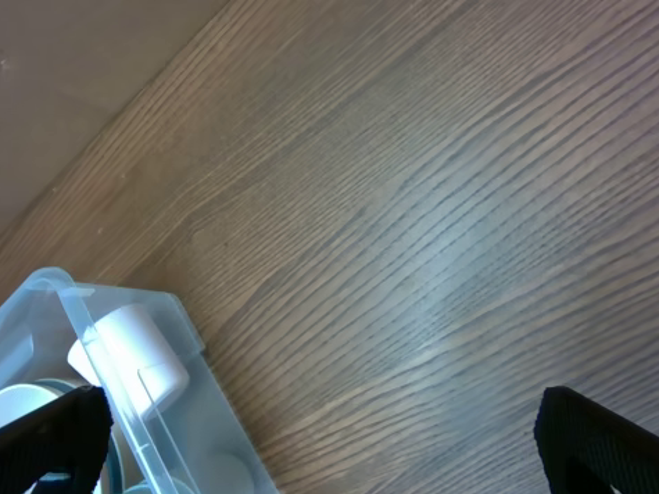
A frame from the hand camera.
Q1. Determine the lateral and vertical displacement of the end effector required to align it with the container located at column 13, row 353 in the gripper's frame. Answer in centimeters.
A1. Left: 26.4 centimeters, down: 17.2 centimeters.

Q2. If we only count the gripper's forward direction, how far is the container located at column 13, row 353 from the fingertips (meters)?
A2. Approximately 0.240 meters.

